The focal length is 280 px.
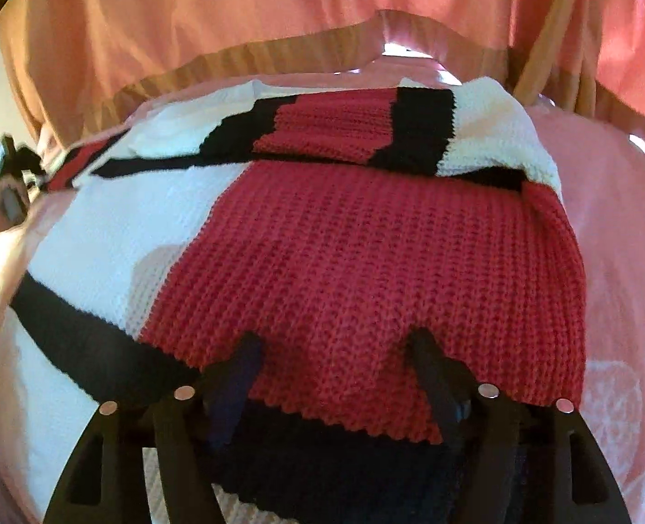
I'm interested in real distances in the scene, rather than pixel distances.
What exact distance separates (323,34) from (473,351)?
428 mm

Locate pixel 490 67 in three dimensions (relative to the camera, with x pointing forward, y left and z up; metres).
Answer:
(0.260, -0.223, 0.264)

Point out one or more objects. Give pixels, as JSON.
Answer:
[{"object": "pink bedspread", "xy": [632, 241]}]

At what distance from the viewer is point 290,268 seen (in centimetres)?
13.8

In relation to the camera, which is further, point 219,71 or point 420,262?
point 219,71

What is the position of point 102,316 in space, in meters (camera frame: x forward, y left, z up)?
(0.135, 0.140, -0.034)

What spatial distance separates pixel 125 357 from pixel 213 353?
60 millimetres

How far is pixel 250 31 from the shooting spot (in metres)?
0.300

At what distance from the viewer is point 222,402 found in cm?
7.3

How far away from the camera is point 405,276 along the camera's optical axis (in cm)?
12.8

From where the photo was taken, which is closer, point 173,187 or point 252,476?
point 252,476

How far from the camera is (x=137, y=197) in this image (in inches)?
7.44

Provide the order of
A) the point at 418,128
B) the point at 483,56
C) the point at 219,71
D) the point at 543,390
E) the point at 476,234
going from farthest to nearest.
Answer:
the point at 219,71
the point at 483,56
the point at 418,128
the point at 476,234
the point at 543,390

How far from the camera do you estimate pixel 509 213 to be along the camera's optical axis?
0.453ft

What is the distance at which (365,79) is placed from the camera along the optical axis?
32.0cm

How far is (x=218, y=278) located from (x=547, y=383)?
0.169 m

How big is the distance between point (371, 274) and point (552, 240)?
107mm

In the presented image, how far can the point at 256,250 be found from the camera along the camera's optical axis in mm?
147
